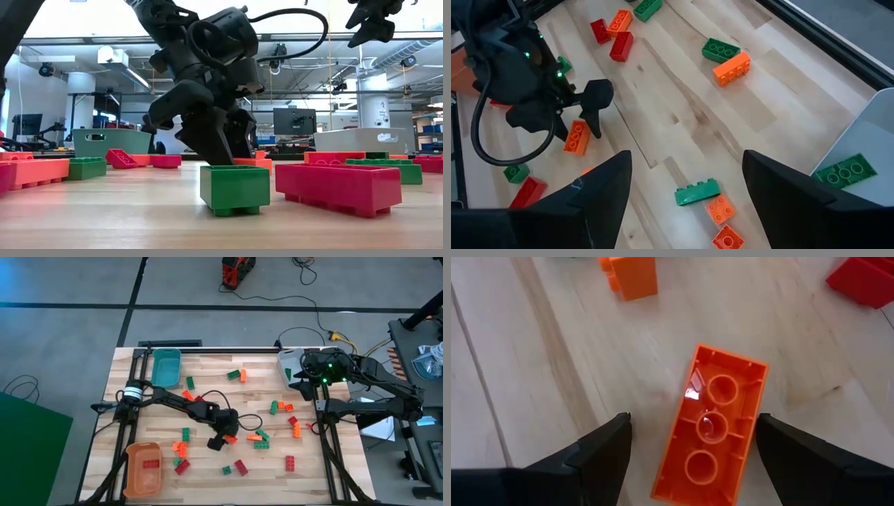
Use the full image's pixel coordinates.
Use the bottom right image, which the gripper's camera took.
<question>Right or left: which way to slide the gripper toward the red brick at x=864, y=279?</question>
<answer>Right.</answer>
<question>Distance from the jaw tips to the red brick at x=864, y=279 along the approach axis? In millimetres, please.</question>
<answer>About 23 millimetres.</answer>
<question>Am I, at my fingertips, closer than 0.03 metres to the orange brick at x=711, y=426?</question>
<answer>Yes.</answer>
